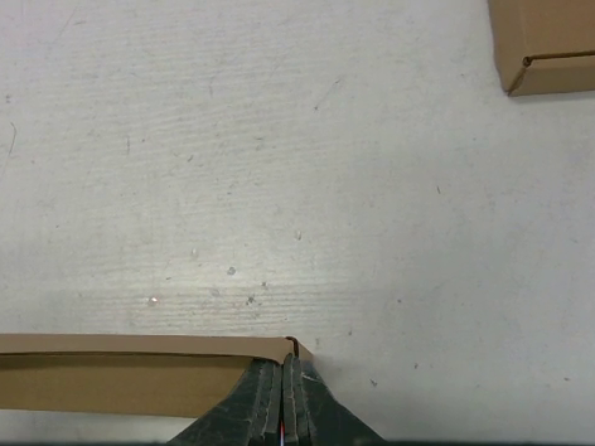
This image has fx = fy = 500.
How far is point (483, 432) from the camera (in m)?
0.224
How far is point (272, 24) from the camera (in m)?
0.266
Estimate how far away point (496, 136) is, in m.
0.243
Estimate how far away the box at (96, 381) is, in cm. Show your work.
True size ≈ 2.5 cm
Edge pixels: (96, 411), (98, 335)
Apparent size = √((98 - 96)² + (411 - 335)²) = 76 px
Distance from the camera = focal length · true size / apparent size = 500 · 2.5 / 76 = 16.4 cm
